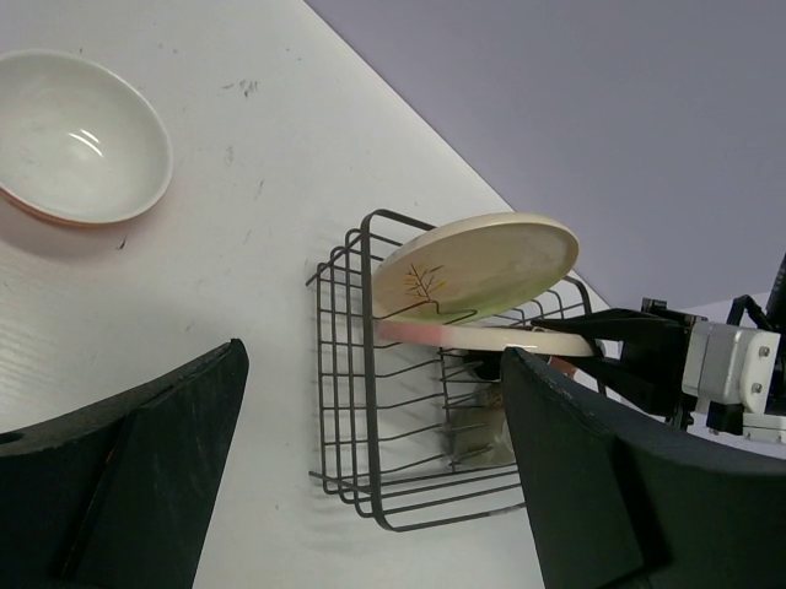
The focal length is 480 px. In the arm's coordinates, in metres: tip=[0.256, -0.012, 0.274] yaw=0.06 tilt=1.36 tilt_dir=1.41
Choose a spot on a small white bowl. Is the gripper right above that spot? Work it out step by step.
Small white bowl: pixel (86, 147)
Going straight down, the gripper lands at: (112, 425)
Offset right in the image ≈ -0.063 m
Offset up in the image ≈ 0.188 m
Image right, in the arm's axes = (cos(yaw), sin(yaw)) = (cos(0.06), sin(0.06)) = (0.998, 0.060)
Image up, in the arm's axes = (-sin(yaw), cos(yaw)) = (-0.060, 0.998)
Move = offset right × image right + offset up × image up = -0.063 × (0.998, 0.060) + 0.188 × (-0.060, 0.998) = (-0.074, 0.184) m
Goal = tip + move = (0.256, -0.012) + (-0.074, 0.184) = (0.182, 0.172) m
Distance to move = √((-0.074)² + 0.184²) = 0.198 m
Lined up (within 0.02 m)? 0.198 ≥ 0.02, so no
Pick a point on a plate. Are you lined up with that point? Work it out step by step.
Plate: pixel (479, 266)
Going straight down, the gripper lands at: (112, 425)
Offset right in the image ≈ 0.246 m
Offset up in the image ≈ 0.159 m
Image right, in the arm's axes = (cos(yaw), sin(yaw)) = (cos(0.06), sin(0.06)) = (0.998, 0.060)
Image up, in the arm's axes = (-sin(yaw), cos(yaw)) = (-0.060, 0.998)
Move = offset right × image right + offset up × image up = 0.246 × (0.998, 0.060) + 0.159 × (-0.060, 0.998) = (0.236, 0.173) m
Goal = tip + move = (0.256, -0.012) + (0.236, 0.173) = (0.492, 0.161) m
Distance to move = √(0.236² + 0.173²) = 0.293 m
Lined up (within 0.02 m)? 0.293 ≥ 0.02, so no
